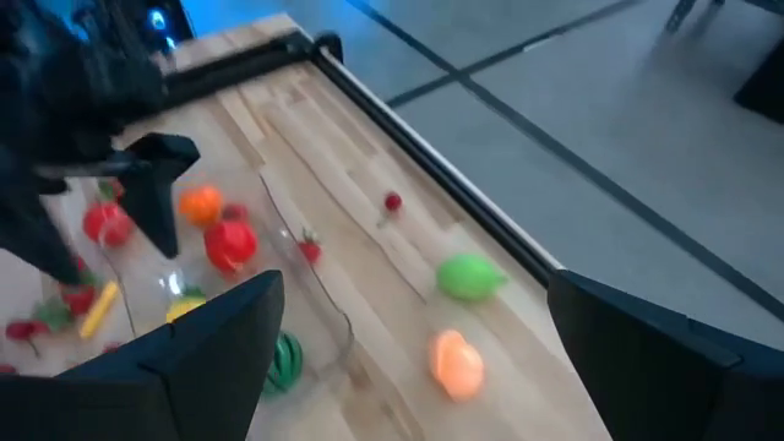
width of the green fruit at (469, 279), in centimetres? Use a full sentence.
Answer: The width of the green fruit at (469, 279) is 5.0 centimetres.
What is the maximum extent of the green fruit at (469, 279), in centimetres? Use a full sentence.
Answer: At its longest, the green fruit at (469, 279) measures roughly 7.9 centimetres.
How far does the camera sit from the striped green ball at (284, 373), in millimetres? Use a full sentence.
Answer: The striped green ball at (284, 373) appears at a camera distance of 359 millimetres.
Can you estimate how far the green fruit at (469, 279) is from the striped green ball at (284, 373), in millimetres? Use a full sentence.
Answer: The straight-line distance between the striped green ball at (284, 373) and the green fruit at (469, 279) is 214 millimetres.
